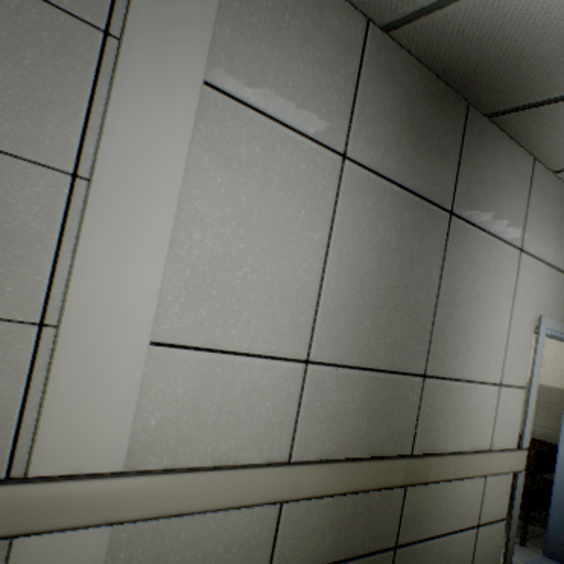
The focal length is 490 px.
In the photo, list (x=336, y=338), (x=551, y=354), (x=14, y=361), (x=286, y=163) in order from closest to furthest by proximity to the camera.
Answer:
(x=14, y=361) → (x=286, y=163) → (x=336, y=338) → (x=551, y=354)

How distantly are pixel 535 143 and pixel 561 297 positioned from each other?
1.40 m

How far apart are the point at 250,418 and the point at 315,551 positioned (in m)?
0.83

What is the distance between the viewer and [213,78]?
1.95m

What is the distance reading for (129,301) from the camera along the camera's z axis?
5.77ft

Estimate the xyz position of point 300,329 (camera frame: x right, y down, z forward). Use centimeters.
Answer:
(9, 22, 224)

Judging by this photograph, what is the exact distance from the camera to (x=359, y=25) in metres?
2.38

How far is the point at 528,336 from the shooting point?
3.54 meters

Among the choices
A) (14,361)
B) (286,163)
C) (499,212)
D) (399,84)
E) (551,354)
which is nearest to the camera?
(14,361)

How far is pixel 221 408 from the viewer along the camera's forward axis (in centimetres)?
201

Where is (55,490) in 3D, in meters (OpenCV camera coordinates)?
(-0.71, 0.67, 1.62)

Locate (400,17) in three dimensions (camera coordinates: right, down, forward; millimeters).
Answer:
(575, -1257, 2320)

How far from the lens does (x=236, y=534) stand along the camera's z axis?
81.7 inches

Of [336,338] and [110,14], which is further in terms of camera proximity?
[336,338]

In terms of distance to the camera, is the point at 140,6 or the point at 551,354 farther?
the point at 551,354

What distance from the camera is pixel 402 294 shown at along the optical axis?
8.68 feet

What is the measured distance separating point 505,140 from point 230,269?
7.56 feet

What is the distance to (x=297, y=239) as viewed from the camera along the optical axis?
221cm

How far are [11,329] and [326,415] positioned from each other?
1387 mm

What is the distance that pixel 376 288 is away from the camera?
252 cm

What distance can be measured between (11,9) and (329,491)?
2.21m

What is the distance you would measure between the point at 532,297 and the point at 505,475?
136cm

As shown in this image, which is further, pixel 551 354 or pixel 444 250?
pixel 551 354
